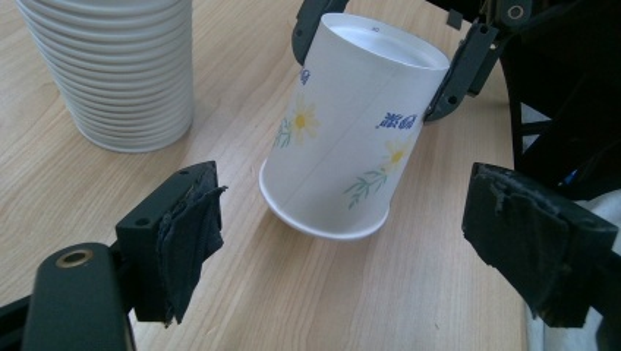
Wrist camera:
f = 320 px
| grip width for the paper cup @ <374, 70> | 5.2 centimetres |
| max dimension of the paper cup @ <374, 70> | 9.5 centimetres |
